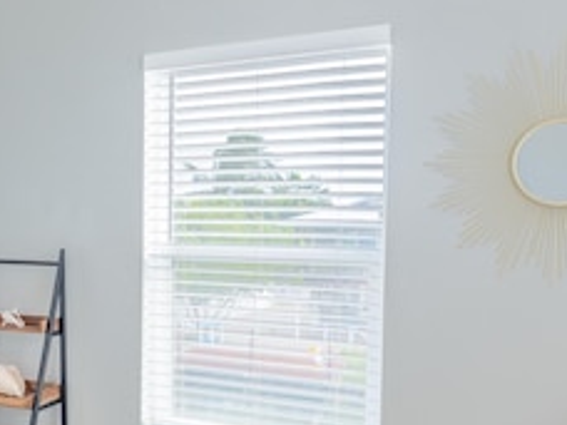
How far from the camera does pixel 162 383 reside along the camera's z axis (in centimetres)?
289

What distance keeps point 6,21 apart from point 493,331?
227 cm

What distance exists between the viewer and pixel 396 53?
2549 millimetres

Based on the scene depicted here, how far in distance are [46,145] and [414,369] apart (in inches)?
66.5

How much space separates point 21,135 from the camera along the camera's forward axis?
3028 millimetres

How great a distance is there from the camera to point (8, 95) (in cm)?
305

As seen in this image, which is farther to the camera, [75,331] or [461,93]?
[75,331]

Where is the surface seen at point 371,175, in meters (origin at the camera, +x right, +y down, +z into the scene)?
(0.28, -0.12, 2.62)

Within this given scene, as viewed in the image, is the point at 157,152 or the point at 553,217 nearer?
the point at 553,217

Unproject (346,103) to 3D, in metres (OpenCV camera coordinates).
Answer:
(0.19, -0.37, 2.65)

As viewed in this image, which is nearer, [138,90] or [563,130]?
[563,130]

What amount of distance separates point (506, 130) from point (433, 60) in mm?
313

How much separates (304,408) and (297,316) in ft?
1.09

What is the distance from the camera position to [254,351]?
9.07 ft

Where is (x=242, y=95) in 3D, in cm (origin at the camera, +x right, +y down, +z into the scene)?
(-17, -43, 279)

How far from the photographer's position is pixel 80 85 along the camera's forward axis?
9.66 feet

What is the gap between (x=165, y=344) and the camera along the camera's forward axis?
288 cm

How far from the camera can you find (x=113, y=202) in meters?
2.89

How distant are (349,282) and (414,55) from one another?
2.53 feet

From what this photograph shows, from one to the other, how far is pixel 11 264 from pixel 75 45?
97cm

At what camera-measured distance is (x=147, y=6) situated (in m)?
2.86
